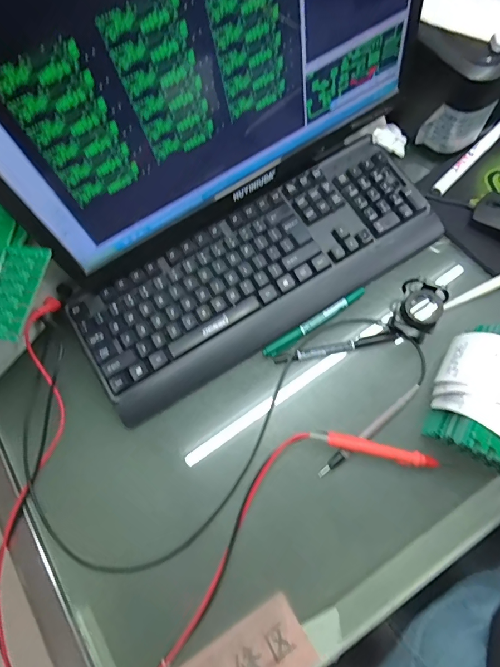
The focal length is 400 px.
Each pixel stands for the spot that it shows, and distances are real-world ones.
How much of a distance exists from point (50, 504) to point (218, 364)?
227 millimetres

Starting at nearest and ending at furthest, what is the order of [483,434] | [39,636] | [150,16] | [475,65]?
[150,16] < [483,434] < [39,636] < [475,65]

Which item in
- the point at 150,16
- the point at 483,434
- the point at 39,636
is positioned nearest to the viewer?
the point at 150,16

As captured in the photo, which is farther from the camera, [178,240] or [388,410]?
[178,240]

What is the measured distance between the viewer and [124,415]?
431 mm

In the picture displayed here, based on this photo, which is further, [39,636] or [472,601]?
[472,601]

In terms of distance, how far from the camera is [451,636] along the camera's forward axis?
405mm

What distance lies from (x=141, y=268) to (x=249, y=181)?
0.159 meters

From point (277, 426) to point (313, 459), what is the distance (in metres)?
0.050

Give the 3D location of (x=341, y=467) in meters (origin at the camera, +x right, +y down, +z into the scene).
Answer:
(0.093, 0.136, 0.403)

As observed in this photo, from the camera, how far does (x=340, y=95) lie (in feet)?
1.404

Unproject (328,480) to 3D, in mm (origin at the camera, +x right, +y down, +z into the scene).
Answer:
(80, 150, 404)

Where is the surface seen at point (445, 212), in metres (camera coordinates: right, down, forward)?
(0.248, -0.153, 0.501)

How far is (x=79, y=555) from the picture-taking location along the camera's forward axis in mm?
400

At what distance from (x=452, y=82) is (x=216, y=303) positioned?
36.9 cm

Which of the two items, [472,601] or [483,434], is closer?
[483,434]

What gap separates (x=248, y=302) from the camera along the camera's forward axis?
0.449 meters

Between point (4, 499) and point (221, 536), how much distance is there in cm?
23.5

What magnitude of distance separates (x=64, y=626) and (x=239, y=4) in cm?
57.2

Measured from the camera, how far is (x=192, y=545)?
405mm

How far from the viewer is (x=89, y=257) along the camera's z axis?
15.94 inches

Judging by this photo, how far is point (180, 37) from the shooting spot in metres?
0.303

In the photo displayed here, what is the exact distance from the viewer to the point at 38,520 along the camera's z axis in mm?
411
